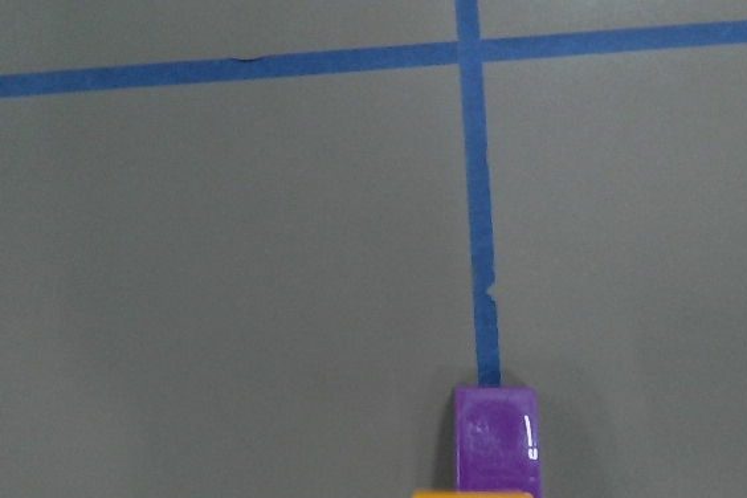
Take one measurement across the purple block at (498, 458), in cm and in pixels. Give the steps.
Actual size ≈ 3.1 cm
Edges: (454, 458), (539, 458)
Size in pixels = 539 - 454 = 85 px
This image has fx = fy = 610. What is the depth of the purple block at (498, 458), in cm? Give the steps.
Distance = focal length · actual size / size in pixels = 610 · 3.1 / 85 = 22.2 cm
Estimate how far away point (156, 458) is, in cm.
26.0
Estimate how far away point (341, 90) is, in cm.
26.4
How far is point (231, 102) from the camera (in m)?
0.266
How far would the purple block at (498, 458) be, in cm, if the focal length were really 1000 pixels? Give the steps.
Distance = focal length · actual size / size in pixels = 1000 · 3.1 / 85 = 36.5 cm
